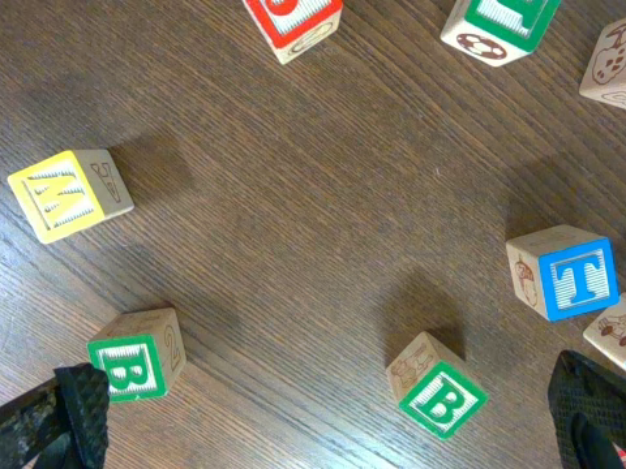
The cube seen at <71, 190> — how far ahead of the fingertips along the approach axis (meters)?
~0.087 m

How far is the red-printed block seen at <296, 21> from my fingertips (meters)?
~0.127 m

which direction should the robot hand go, and how much, to face the green-faced block seen at <441, 397> straight on
[meters]
right by 0.056 m, down by 0.074 m

